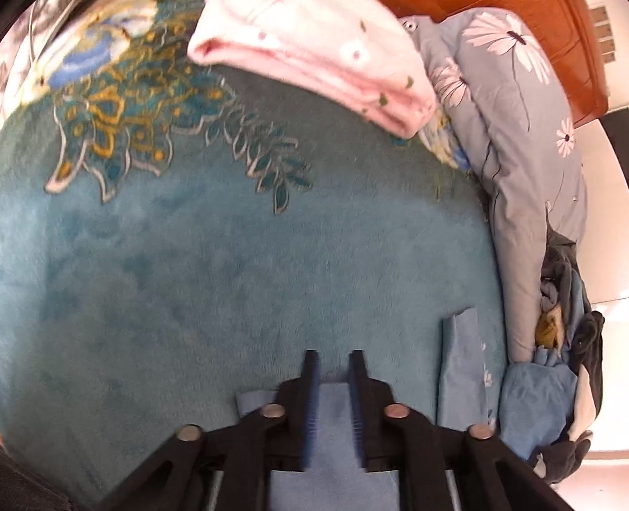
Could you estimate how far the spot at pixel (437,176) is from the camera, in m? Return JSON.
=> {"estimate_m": 0.326}
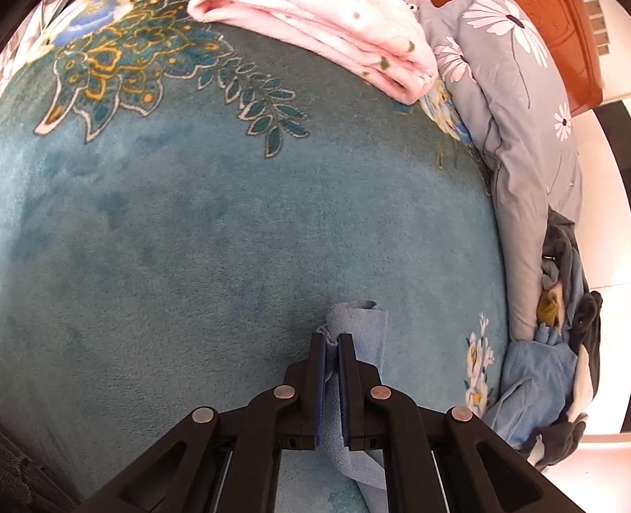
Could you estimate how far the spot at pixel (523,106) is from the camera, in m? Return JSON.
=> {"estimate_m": 0.278}
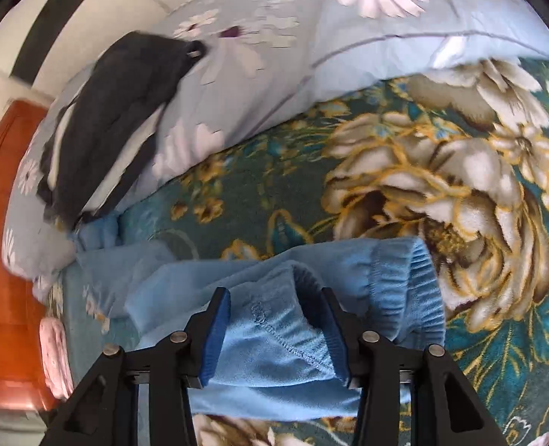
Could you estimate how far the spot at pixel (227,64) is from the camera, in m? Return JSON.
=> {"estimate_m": 0.218}
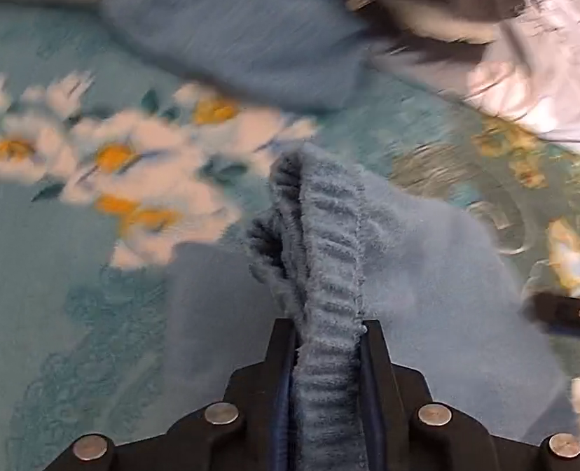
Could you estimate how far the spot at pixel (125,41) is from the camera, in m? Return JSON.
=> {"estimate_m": 0.262}
